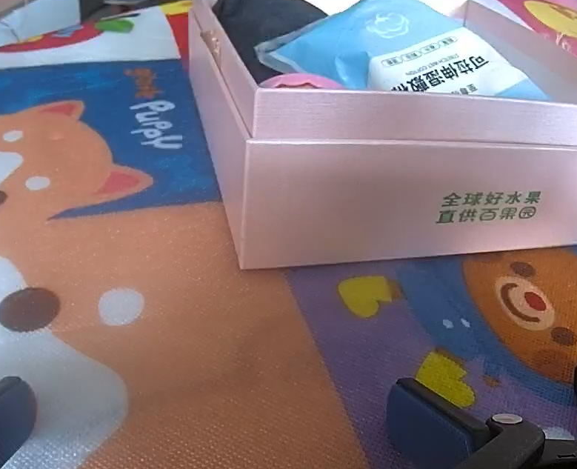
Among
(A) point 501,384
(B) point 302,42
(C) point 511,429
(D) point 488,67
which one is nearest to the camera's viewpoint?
(C) point 511,429

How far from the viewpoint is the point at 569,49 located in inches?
20.30

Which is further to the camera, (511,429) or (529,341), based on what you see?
(529,341)

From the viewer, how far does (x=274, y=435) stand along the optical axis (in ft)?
0.477

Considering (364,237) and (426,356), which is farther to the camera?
(364,237)

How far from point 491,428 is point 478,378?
0.239 ft

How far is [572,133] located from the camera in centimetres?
19.7

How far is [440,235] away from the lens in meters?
0.208

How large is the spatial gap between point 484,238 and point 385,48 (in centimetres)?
8.5

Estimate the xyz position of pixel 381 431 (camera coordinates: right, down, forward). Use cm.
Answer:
(2.7, 5.5, 14.9)

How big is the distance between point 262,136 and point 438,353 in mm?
90

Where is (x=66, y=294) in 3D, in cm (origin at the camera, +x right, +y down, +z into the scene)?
(-7.6, 2.1, 18.0)

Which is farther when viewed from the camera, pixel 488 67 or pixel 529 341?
pixel 488 67

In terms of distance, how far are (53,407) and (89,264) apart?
6.5 centimetres

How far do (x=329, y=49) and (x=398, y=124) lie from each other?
6.9 cm

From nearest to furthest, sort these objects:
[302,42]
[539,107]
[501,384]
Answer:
[501,384], [539,107], [302,42]

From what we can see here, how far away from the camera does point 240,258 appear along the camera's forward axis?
0.649 feet

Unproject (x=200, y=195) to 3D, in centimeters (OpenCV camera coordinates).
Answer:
(-3.8, -1.7, 23.7)

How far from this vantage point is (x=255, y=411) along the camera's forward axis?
0.496ft

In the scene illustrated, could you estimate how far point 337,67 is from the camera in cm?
22.4

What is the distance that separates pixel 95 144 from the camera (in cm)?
26.9

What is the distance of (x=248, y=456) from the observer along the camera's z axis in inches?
5.47

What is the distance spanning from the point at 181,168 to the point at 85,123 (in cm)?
7.6
